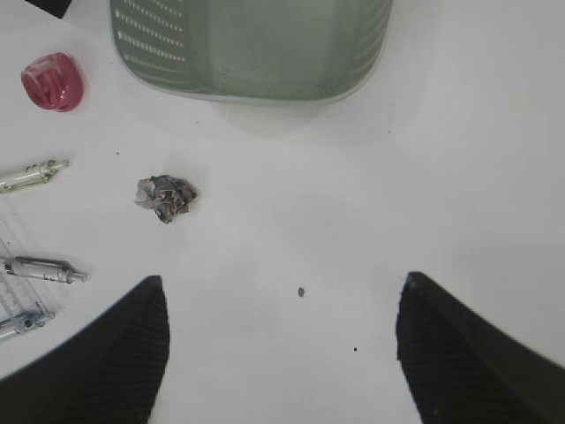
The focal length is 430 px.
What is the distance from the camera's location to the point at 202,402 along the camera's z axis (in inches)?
13.51

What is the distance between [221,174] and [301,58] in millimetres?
104

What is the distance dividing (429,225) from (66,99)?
282 mm

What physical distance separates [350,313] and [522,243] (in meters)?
0.131

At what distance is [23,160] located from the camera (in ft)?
1.136

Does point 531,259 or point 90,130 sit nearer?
point 531,259

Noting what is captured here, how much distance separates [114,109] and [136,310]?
275mm

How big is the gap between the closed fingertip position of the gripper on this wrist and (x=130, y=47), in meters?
0.189

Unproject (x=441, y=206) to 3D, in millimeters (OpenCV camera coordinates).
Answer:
(113, 8, 312)

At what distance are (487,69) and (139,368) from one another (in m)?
0.296

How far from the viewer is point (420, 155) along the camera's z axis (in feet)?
1.021

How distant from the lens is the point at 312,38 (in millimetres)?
313

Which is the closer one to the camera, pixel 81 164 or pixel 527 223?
pixel 527 223

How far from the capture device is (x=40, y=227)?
348 millimetres

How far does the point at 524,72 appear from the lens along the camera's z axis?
29.9 centimetres

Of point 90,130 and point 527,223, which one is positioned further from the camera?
point 90,130

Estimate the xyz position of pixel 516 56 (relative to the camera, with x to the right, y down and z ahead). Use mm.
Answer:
(159, -95, 299)

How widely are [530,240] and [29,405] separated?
32.1 cm

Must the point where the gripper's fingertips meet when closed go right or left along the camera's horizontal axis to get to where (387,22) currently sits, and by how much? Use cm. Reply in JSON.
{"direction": "right", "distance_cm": 5.5}

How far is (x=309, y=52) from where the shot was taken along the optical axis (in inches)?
12.34

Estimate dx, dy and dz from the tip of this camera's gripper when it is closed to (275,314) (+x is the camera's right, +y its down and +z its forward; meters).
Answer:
(-0.005, 0.066, 0.211)

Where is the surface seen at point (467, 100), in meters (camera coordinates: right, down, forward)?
(0.128, -0.066, 0.305)

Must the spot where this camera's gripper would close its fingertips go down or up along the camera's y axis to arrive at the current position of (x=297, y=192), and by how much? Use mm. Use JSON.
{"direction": "up", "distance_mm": 28}

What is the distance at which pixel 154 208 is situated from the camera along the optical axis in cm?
31.4

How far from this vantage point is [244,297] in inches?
13.14
